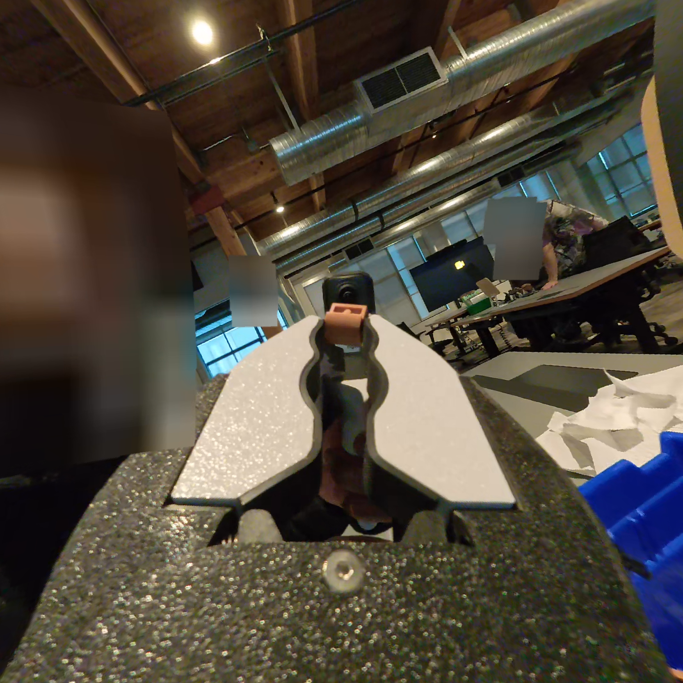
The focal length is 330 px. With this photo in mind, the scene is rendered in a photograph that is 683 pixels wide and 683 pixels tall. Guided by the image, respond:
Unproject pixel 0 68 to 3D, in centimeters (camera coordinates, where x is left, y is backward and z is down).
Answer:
(208.0, -204.8, -166.9)

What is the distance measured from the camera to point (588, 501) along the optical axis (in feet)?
0.609

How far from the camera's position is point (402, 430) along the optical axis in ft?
0.255

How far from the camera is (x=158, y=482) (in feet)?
0.215

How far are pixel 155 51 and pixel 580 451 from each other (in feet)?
10.787

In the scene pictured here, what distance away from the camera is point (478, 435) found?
3.02 inches

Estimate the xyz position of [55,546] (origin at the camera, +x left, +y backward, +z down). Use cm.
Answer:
(22.9, -26.5, 16.5)

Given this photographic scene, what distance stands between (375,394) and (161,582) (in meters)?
0.070

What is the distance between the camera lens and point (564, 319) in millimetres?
2813

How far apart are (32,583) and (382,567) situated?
34.3 cm

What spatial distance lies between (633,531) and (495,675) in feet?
0.706

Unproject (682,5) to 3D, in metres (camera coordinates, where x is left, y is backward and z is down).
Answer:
(-0.369, -0.357, -0.362)

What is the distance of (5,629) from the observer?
22.7 cm

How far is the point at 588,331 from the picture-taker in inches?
130.34

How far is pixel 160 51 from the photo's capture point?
233.6 cm

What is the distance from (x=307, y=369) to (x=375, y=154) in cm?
520.5

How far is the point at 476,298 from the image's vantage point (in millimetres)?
4360

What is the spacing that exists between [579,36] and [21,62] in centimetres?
431.4
